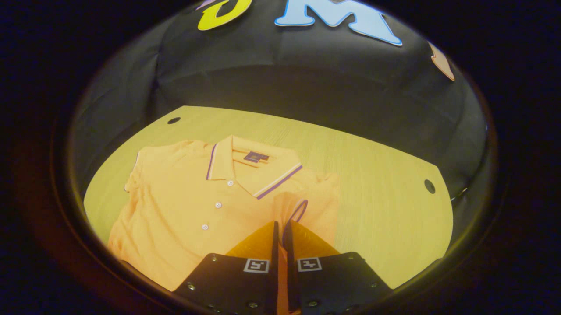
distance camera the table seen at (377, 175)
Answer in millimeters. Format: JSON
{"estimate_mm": 244}
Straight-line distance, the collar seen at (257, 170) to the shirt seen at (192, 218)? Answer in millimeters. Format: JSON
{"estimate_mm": 133}
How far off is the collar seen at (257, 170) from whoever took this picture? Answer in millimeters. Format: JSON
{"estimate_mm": 227}
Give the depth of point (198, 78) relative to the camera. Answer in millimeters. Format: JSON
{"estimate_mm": 356}
